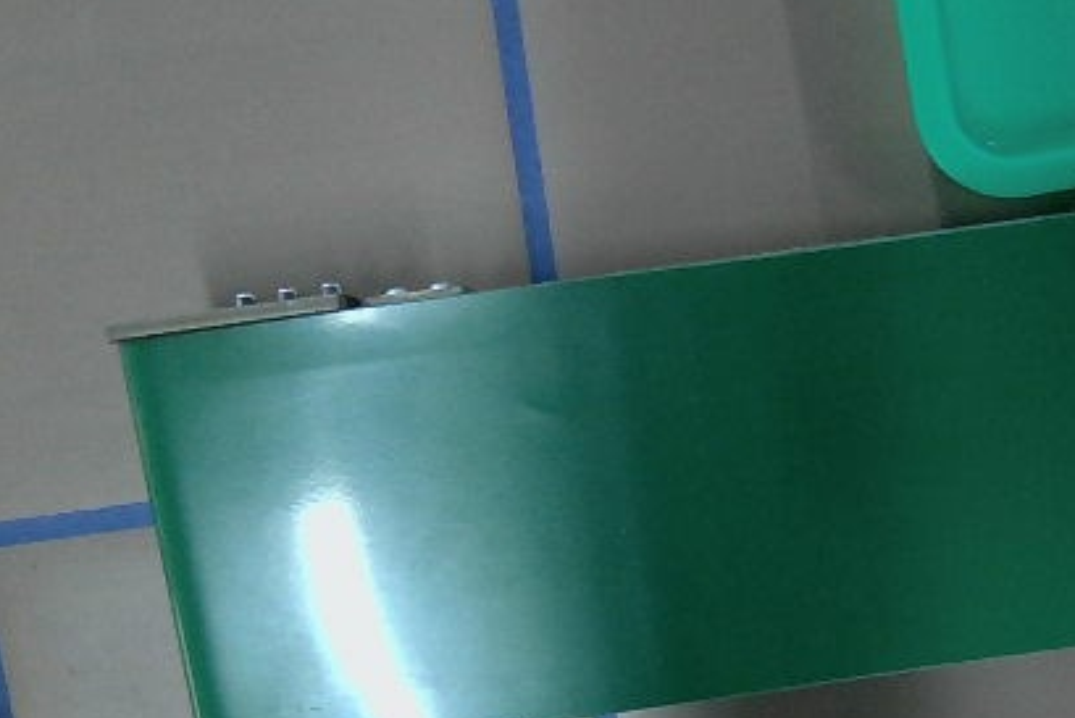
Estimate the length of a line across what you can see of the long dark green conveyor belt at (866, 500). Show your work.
Real span ≈ 14.5 cm
Endpoints: (834, 247), (888, 670)
Apparent span = √((888 - 834)² + (670 - 247)²) = 426 px
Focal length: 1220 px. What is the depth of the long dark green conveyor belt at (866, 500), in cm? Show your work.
Depth = focal length · real span / apparent span = 1220 · 14.5 / 426 = 41.5 cm
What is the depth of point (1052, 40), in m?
0.468
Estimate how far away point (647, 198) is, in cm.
47.2
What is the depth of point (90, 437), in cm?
47.5
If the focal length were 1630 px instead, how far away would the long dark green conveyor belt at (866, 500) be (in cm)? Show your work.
Depth = focal length · real span / apparent span = 1630 · 14.5 / 426 = 55.5 cm
